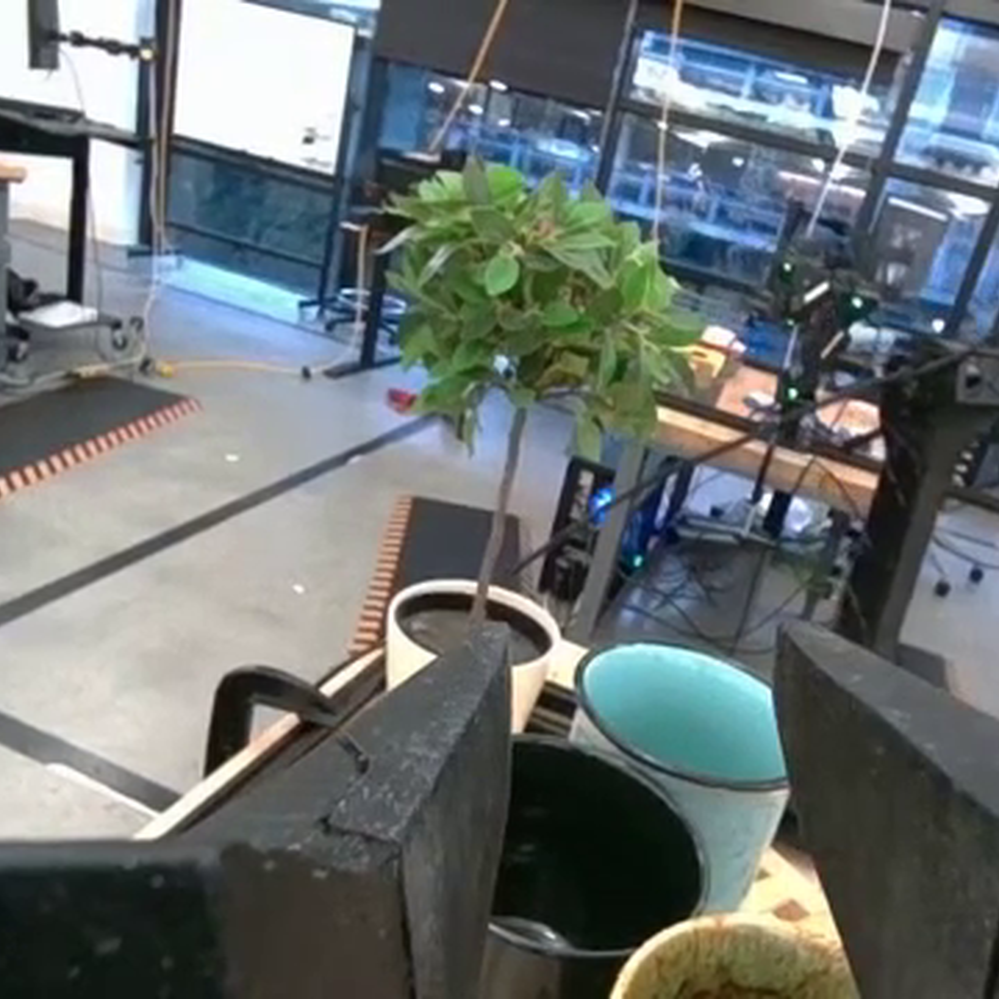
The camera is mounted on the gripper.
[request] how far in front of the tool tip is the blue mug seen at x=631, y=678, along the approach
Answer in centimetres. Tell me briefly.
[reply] About 29.4 cm along the axis.
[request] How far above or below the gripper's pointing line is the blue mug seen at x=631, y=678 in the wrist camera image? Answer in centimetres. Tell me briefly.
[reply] Estimate: 17.7 cm down.
